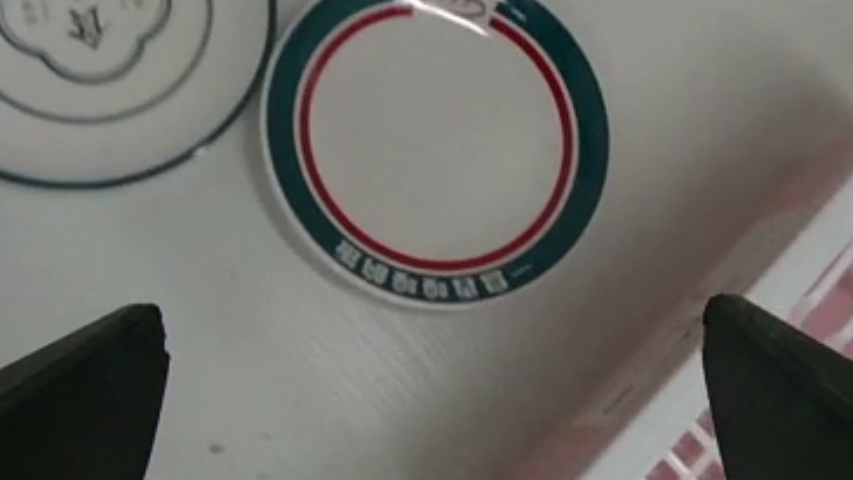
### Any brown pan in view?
No.

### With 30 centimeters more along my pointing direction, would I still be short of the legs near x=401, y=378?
Not in this picture.

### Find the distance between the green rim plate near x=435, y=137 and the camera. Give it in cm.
About 47.0 centimeters.

